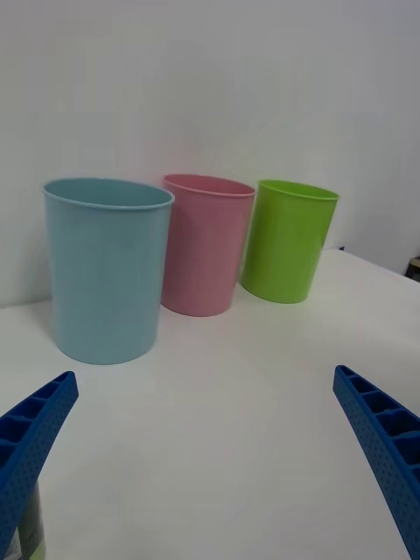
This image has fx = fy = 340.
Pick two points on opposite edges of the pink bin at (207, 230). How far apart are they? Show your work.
Physical span ≈ 26.4 cm
Edge pixels: (206, 315), (209, 177)
Span in pixels = √((209 - 206)² + (315 - 177)²) = 138 px
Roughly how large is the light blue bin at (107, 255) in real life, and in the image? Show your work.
Physical span ≈ 26.5 cm
Edge pixels: (108, 179), (108, 363)
Span in pixels = 363 - 179 = 184 px
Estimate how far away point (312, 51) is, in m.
0.69
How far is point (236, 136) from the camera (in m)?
0.67
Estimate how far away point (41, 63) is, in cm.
45.4
